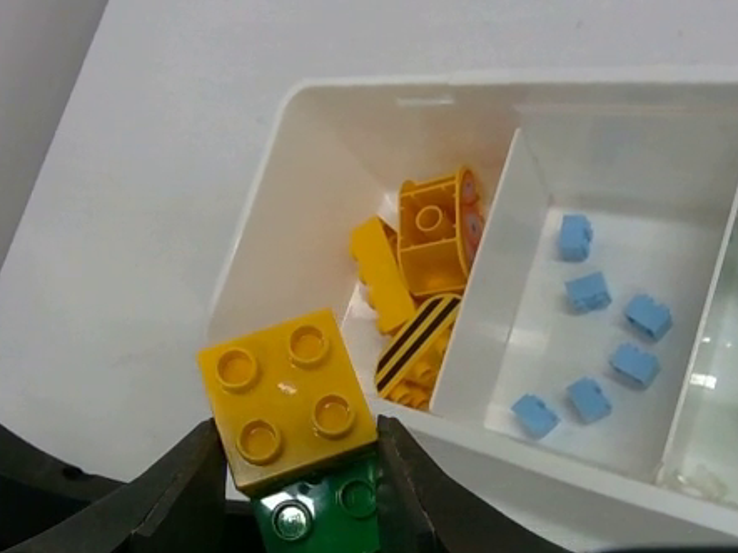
Rotate this image 180 degrees: would the pale blue lego at pixel (650, 318) then appear higher than the yellow brick at pixel (291, 410)?
A: yes B: no

B: no

Would 'it's to the left of the pale blue lego at pixel (650, 318)' be a correct hint for locating the yellow brick at pixel (291, 410) in this photo?
A: no B: yes

B: yes

Scanning the photo from top to bottom, do you reach the yellow brick at pixel (291, 410) after the pale blue lego at pixel (650, 318)?
A: yes B: no

A: yes

As a shutter curtain closes across the frame starting from the left, which is hidden last, the pale blue lego at pixel (650, 318) or the yellow brick at pixel (291, 410)?
A: the yellow brick B: the pale blue lego

B: the pale blue lego

